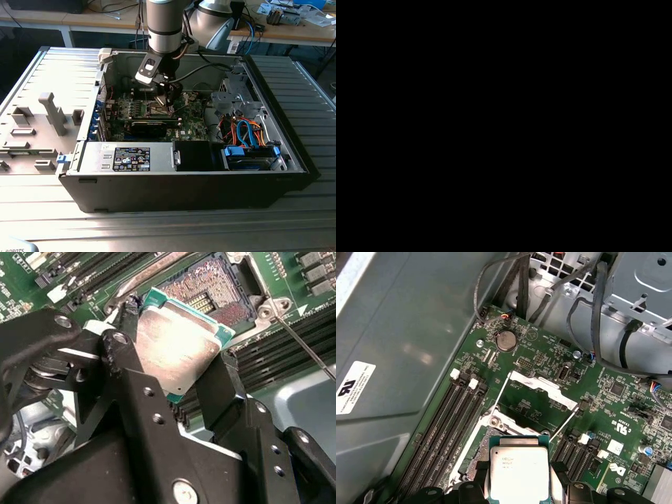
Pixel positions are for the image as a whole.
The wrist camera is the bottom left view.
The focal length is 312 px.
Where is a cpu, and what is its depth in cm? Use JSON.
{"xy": [183, 341], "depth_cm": 14.4}
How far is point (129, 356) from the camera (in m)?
0.105
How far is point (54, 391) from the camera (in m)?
0.240
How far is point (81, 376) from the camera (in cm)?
11.0
